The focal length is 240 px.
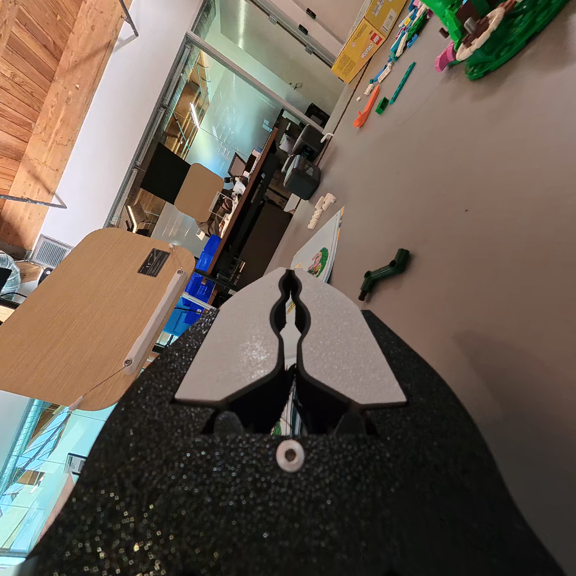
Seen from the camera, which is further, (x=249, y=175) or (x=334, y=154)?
(x=249, y=175)

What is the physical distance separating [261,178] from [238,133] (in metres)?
2.517

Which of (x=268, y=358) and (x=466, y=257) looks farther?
(x=466, y=257)

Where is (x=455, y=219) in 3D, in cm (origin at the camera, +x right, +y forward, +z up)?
(9.8, 14.2, 4.0)

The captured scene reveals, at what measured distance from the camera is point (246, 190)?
5.601ft

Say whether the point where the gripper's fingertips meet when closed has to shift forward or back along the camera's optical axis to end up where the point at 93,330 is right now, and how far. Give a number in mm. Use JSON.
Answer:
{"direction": "forward", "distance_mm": 279}

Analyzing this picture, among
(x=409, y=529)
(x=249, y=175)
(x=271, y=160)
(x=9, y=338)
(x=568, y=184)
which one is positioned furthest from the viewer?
(x=249, y=175)

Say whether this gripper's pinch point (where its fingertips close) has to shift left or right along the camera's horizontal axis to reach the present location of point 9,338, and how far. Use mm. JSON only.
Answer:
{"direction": "left", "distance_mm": 452}

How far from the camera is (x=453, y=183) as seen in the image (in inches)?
6.10

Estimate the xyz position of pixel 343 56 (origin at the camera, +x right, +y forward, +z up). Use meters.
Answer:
(0.134, 0.581, 0.557)

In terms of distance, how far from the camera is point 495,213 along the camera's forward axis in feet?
0.398

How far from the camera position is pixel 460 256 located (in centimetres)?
12.8

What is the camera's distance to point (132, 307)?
458 millimetres

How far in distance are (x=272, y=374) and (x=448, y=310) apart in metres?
0.100

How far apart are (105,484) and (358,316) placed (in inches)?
3.22

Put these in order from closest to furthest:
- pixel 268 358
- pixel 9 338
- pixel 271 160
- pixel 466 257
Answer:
pixel 268 358 < pixel 466 257 < pixel 9 338 < pixel 271 160

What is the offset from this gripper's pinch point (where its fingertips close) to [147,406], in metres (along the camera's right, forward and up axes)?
(-0.036, -0.082, -0.040)

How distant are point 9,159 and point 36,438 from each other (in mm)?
4255

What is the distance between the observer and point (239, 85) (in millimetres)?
3573

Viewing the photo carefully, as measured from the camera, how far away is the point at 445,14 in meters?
0.181

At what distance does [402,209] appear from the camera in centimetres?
19.4

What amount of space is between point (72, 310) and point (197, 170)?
1.456 m

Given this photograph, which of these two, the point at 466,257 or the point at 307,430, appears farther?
the point at 307,430

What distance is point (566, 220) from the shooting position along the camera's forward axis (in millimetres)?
94

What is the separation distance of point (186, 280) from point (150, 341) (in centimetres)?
13.9

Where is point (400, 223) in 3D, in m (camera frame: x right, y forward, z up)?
(0.087, 0.188, 0.050)

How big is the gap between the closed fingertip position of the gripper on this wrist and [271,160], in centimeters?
185.0
